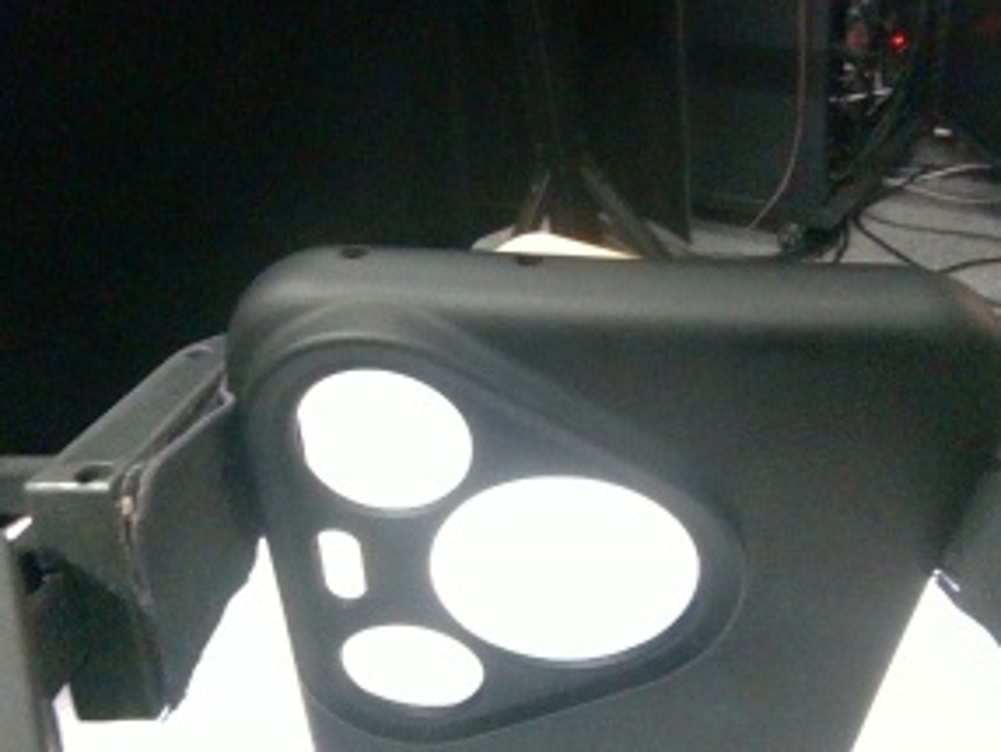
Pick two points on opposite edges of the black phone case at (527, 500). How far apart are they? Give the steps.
Real size ~ 7.5 cm
Endpoints: (260, 500), (967, 500)
Apparent size = 967 - 260 = 707 px
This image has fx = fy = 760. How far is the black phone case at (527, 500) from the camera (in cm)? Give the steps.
Distance from the camera = focal length * real size / apparent size = 760 * 7.5 / 707 = 8.1 cm
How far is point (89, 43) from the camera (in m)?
0.94
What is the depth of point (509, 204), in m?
1.67
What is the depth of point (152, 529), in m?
0.07
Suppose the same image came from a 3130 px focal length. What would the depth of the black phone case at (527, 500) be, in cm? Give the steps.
Distance from the camera = focal length * real size / apparent size = 3130 * 7.5 / 707 = 33.2 cm
